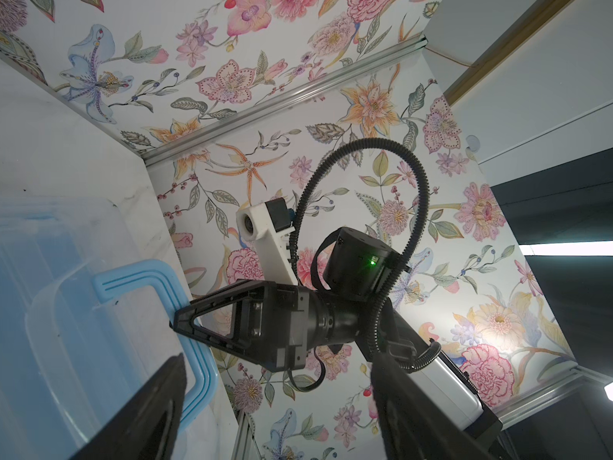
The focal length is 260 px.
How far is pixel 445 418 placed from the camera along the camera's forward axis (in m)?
0.070

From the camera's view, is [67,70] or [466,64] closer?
[67,70]

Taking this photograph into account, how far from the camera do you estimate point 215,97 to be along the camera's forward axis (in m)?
0.660

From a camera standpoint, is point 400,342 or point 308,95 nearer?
point 400,342

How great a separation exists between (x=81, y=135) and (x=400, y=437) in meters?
0.595

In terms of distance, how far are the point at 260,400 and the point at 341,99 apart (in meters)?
0.884

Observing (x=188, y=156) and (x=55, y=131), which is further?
(x=188, y=156)

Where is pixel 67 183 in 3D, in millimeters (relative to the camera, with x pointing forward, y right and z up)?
(346, -355, 64)

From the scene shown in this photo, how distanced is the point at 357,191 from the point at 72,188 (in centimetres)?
68.7

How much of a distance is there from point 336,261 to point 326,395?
2.023ft

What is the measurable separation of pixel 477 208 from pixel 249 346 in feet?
2.821

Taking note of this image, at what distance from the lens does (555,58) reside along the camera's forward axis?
1.547 meters

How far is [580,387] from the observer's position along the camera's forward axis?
799 millimetres

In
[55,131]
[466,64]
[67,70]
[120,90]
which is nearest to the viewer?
[55,131]

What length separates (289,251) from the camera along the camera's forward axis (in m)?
0.268

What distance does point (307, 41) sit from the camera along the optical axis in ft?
2.107

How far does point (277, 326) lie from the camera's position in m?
0.227

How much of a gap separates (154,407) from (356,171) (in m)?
0.806

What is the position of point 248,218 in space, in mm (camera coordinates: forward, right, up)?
(257, -60, 11)

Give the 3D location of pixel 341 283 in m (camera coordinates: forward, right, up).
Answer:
(0.281, 0.036, -0.052)

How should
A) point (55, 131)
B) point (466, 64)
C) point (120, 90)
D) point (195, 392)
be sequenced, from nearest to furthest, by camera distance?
point (195, 392) < point (55, 131) < point (120, 90) < point (466, 64)

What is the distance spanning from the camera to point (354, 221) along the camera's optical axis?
80.5 centimetres

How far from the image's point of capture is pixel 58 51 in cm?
37.2
